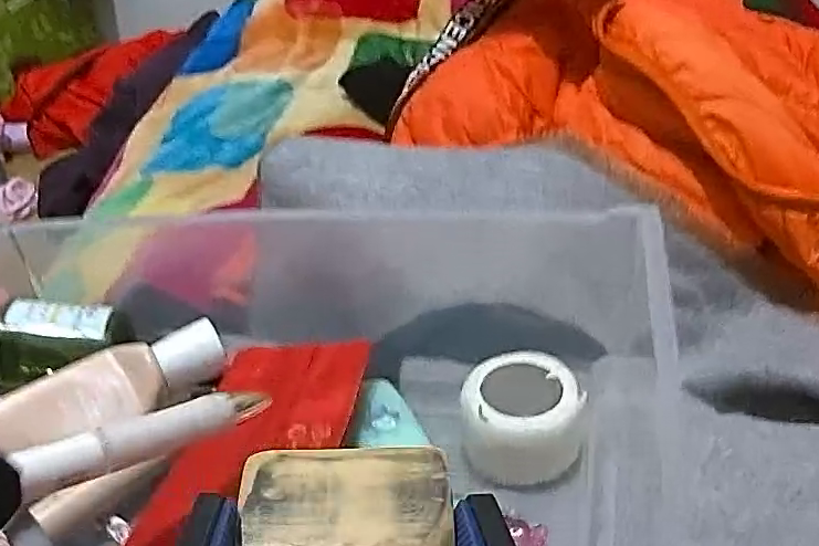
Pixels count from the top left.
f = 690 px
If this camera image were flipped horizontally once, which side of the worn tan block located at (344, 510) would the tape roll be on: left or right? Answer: left
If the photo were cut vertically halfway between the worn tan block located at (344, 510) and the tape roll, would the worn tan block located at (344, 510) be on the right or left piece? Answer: left
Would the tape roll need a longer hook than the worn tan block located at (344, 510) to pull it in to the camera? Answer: yes
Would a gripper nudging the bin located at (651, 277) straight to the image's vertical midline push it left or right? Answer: left
